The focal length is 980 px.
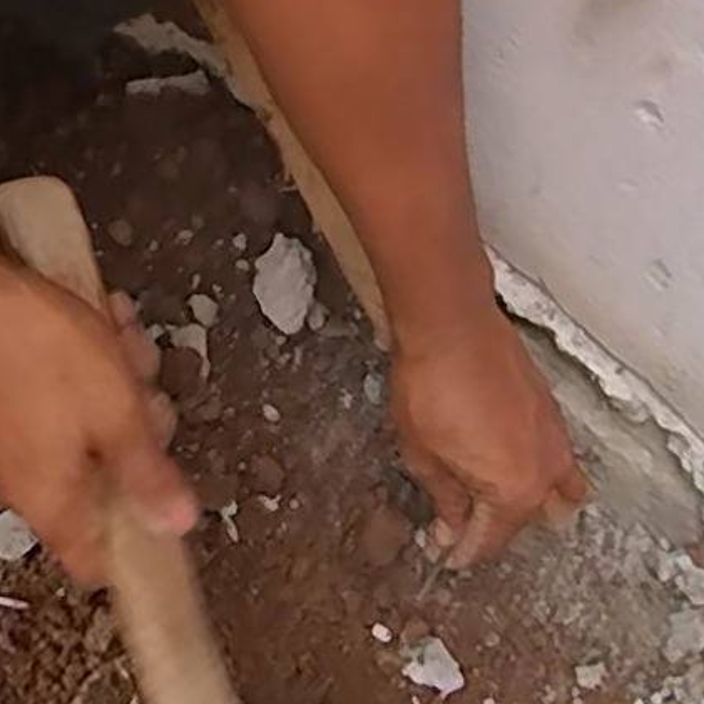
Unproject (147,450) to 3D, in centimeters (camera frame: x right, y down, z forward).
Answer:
(-7.8, 3.8, 36.9)

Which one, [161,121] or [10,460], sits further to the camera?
[161,121]

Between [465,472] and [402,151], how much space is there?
0.536 ft

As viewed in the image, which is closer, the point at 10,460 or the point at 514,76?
the point at 10,460

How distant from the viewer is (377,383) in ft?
1.936

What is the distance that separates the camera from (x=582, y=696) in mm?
521

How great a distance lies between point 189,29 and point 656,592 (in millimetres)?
398

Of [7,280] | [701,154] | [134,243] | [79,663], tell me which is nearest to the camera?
[7,280]

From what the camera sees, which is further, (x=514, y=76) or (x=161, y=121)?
(x=161, y=121)

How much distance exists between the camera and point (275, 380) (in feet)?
1.849

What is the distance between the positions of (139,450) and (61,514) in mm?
41

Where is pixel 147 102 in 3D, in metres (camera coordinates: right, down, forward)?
(-0.115, -0.140, 0.536)

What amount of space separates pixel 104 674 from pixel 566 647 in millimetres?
246

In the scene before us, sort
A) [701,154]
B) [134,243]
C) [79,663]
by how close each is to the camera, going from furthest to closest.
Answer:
[134,243], [79,663], [701,154]

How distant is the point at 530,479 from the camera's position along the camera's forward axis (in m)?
0.453

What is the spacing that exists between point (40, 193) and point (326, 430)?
0.241 metres

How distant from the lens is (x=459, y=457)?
0.455 meters

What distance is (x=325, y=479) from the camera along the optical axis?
0.554 metres

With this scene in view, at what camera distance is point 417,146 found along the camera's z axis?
1.194 ft

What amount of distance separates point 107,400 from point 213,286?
19.3cm

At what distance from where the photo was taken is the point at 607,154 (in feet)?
1.333

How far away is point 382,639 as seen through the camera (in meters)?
0.521

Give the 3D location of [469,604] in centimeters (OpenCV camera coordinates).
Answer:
(6.4, 14.0, 55.6)
